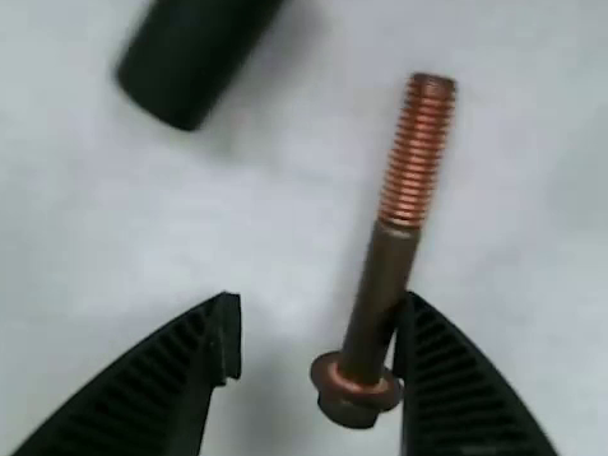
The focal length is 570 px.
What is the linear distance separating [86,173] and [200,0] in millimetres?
48

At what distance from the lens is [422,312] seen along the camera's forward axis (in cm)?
12.1

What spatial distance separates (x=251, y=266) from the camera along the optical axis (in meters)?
0.134

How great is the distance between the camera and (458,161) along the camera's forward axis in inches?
4.99

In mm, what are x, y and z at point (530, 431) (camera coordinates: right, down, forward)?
(35, 31, 91)

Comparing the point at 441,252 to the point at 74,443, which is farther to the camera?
the point at 441,252

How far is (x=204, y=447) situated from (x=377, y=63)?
107 millimetres

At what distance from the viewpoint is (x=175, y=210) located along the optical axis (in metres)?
0.128

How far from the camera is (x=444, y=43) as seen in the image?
11.8 cm

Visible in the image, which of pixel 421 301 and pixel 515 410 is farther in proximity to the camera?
pixel 421 301

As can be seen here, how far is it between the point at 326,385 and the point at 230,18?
79 millimetres

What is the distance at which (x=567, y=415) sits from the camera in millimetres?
152

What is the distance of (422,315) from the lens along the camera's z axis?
0.121 meters

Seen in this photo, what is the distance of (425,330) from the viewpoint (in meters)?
0.116

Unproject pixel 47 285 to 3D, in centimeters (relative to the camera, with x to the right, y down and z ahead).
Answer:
(-6.0, 1.4, 13.1)

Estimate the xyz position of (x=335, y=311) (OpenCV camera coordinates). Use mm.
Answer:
(8, 20, 139)

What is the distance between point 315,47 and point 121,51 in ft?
0.127

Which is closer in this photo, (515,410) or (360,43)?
(515,410)

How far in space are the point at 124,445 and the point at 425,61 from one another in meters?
0.091

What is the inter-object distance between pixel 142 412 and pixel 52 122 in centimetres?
6.2

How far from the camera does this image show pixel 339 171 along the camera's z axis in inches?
4.98
